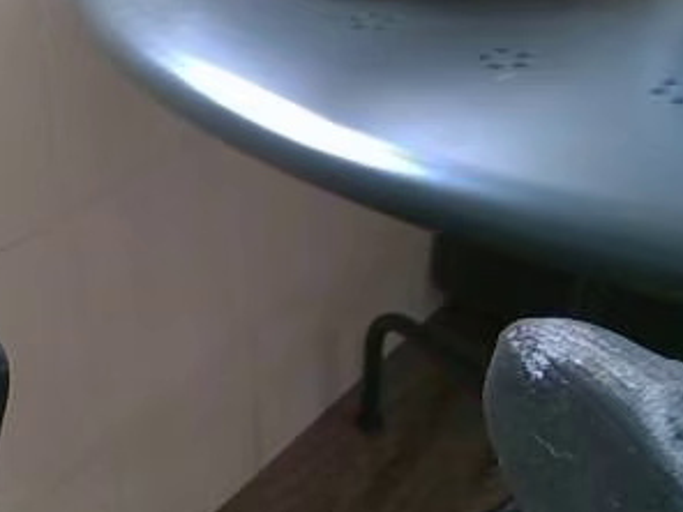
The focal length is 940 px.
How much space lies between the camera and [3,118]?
555mm

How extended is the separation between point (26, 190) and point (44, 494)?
287 mm

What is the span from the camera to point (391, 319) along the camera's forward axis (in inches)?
39.51

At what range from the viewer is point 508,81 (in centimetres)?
29.0

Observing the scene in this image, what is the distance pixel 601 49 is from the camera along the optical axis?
1.004ft

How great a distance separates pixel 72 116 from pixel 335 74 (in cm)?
35.8

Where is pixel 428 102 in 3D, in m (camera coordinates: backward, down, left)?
(-0.281, -0.045, -0.024)

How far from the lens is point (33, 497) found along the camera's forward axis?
734 millimetres

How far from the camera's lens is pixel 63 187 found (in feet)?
2.057

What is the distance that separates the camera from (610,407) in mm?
83

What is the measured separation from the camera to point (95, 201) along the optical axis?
26.03 inches

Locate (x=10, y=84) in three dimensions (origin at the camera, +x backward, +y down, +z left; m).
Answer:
(-0.550, -0.105, 0.202)

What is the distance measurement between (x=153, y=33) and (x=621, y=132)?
0.535 feet

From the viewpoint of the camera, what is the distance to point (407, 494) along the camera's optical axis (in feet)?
3.327

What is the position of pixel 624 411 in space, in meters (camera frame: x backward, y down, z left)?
(-0.081, 0.013, -0.023)

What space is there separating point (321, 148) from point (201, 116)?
55mm
